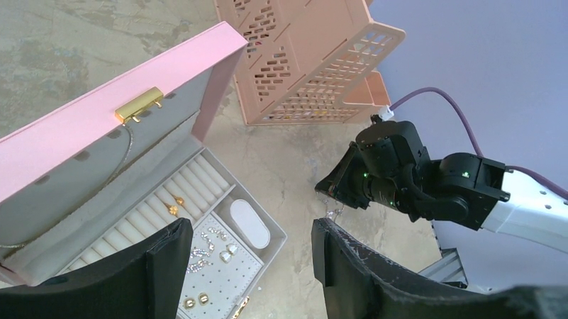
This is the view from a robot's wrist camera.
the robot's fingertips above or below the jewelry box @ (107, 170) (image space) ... Below
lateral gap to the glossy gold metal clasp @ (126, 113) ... Left by 8 centimetres
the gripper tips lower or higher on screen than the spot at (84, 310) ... Higher
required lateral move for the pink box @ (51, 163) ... Left
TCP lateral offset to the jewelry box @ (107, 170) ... Left by 13 centimetres
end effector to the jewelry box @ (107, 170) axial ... 9 centimetres
